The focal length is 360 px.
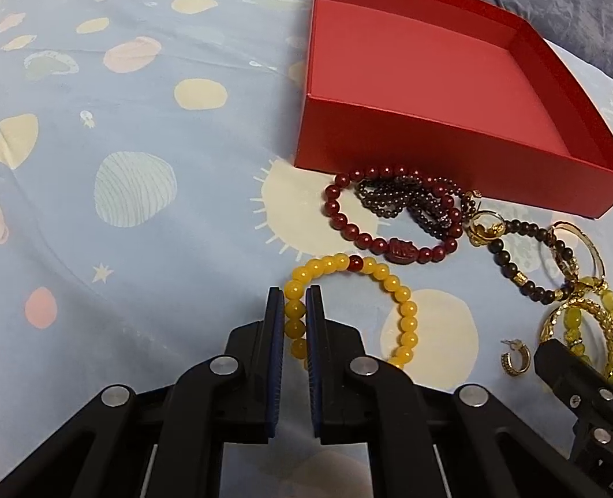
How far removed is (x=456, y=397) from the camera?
6.6cm

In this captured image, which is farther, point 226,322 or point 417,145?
point 417,145

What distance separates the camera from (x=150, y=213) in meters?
0.157

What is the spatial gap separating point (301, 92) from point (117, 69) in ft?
0.440

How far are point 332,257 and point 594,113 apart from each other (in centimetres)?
25.3

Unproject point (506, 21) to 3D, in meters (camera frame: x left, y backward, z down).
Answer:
(-0.223, -0.282, -0.238)

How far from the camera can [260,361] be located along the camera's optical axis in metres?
0.082

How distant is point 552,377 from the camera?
120 mm

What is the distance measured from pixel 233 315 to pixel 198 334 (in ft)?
0.055

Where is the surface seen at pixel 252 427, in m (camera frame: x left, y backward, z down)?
(0.011, -0.066, 0.037)

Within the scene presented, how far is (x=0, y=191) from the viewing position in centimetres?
14.3

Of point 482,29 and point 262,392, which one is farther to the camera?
point 482,29

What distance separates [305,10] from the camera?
27.9cm

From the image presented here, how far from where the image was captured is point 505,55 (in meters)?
0.306

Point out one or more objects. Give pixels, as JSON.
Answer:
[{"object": "small gold hoop earring", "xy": [516, 358]}, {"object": "yellow bead bracelet", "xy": [400, 298]}, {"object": "dark red bead bracelet", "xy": [351, 228]}]

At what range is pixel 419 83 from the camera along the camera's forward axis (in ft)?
0.794

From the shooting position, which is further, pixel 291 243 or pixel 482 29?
pixel 482 29

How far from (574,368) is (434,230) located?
10.1 centimetres
